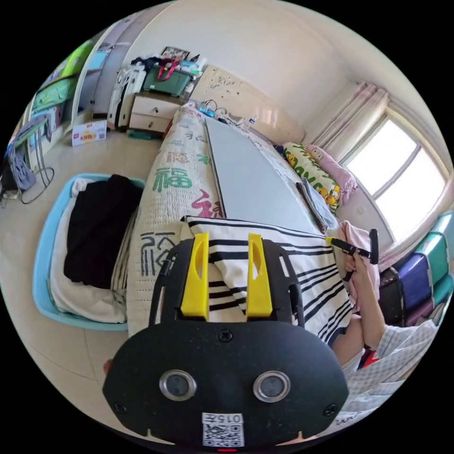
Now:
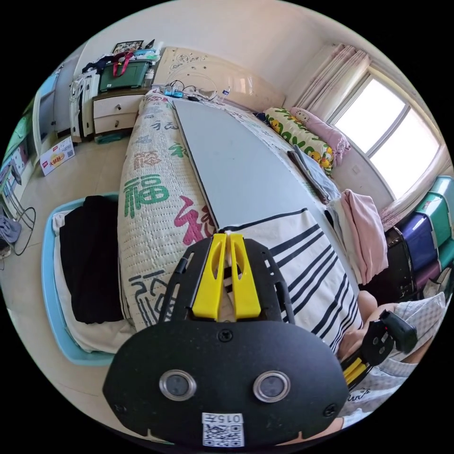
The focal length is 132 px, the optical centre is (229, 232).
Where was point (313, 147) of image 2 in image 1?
[322, 183]
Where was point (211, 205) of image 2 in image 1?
[223, 202]
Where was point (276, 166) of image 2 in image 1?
[283, 191]
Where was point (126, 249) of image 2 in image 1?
[146, 212]
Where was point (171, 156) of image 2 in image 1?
[198, 161]
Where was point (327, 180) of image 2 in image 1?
[329, 214]
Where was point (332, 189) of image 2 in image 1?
[332, 222]
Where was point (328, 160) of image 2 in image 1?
[334, 197]
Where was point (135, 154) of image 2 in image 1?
[168, 152]
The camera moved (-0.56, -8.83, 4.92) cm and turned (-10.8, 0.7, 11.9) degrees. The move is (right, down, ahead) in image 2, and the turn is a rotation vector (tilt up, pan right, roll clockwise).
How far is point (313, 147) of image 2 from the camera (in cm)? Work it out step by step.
Same point in image 1: (322, 183)
Lens distortion: too large to triangulate
Depth ≈ 121.4 cm
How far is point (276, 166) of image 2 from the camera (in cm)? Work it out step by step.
Same point in image 1: (283, 191)
Lens distortion: too large to triangulate
Depth ≈ 62.0 cm
